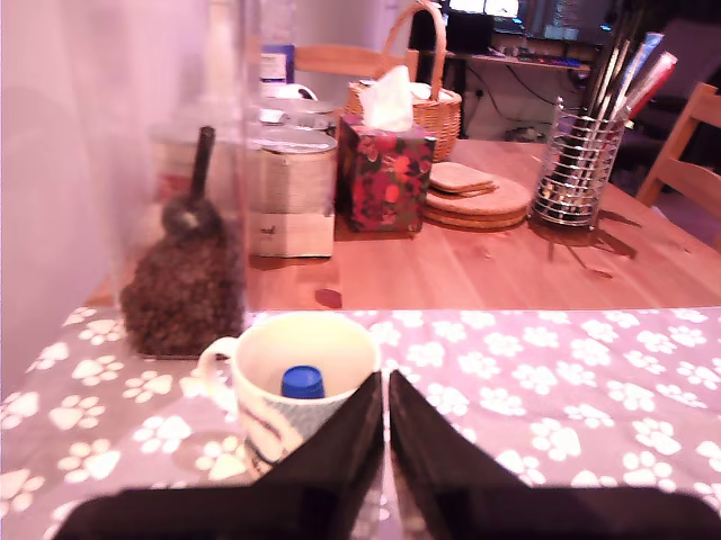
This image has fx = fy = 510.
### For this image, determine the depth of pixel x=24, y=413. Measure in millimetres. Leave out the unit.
328

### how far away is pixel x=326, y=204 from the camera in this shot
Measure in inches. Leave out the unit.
21.6

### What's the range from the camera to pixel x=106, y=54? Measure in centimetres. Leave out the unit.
28.1

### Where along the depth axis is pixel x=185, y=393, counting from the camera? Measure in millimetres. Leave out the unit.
357

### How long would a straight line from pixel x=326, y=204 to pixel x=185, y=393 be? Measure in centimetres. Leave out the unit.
26.3

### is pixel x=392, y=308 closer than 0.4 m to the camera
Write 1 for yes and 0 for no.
0

